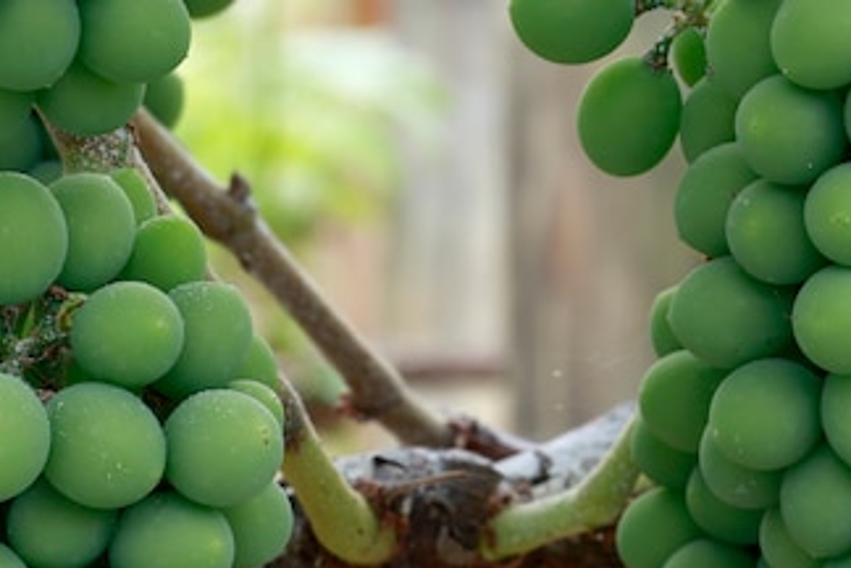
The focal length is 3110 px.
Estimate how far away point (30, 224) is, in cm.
41.0
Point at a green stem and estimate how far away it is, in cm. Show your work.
Position in the image: (329, 493)
Opposite edges: (282, 382), (371, 564)
Size in the image = sqrt((371 - 282)**2 + (564 - 382)**2) = 203 px
Physical size ~ 3.3 cm
Depth = focal length * physical size / size in the image = 3110 * 3.3 / 203 = 50.6 cm
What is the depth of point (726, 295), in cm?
42.8
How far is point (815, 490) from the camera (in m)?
0.423
